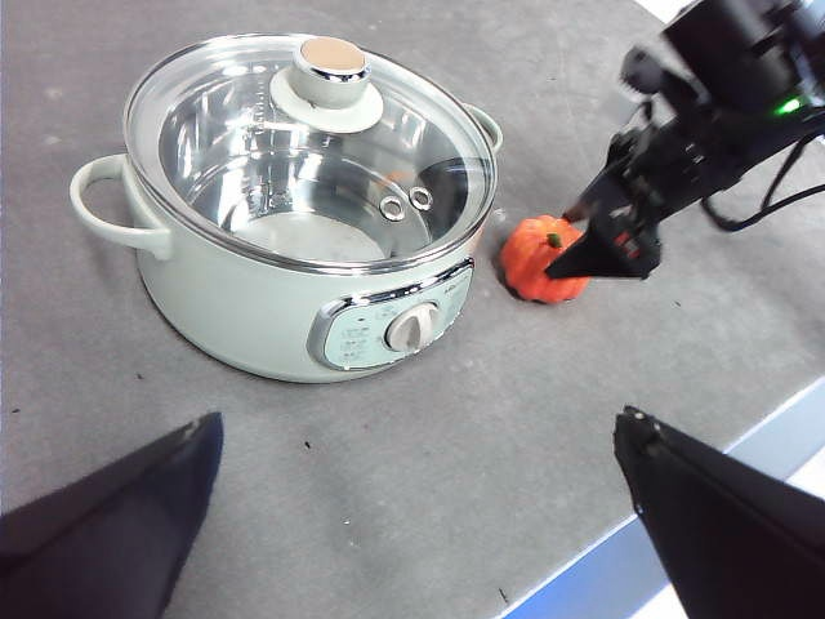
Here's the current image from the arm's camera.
Question: Need to know how long the lid is before moving on. Answer in a sentence.
Answer: At its longest, the lid measures roughly 239 mm.

Question: Measure the straight-line distance from the knob at (410, 332) to the lid at (359, 170). Answer in a sentence.
Answer: In the real scene, the knob at (410, 332) and the lid at (359, 170) are separated by 178 mm, point to point.

